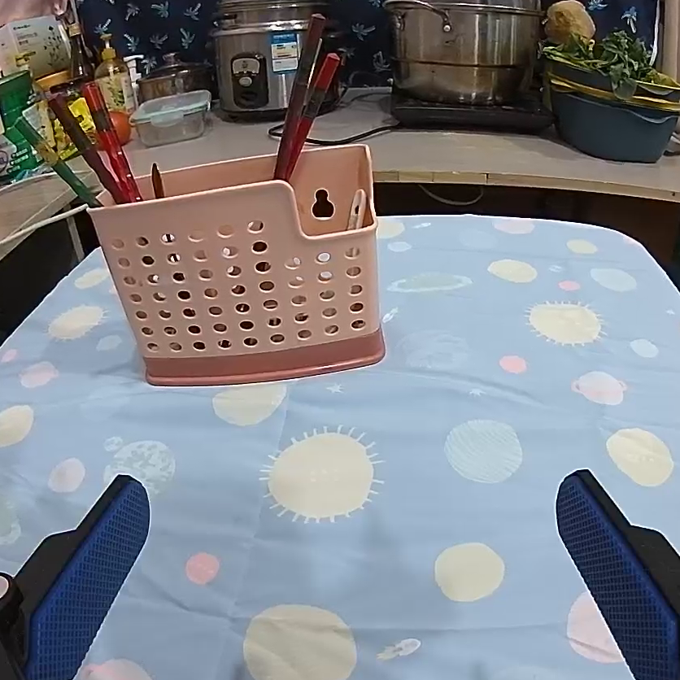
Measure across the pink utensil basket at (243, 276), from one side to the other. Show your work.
Physical size ≈ 15.8 cm
Edge pixels: (227, 161), (256, 380)
Apparent size = sqrt((256 - 227)^2 + (380 - 161)^2) = 221 px
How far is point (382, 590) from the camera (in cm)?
22.6
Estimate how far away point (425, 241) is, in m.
0.518
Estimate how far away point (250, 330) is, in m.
0.339
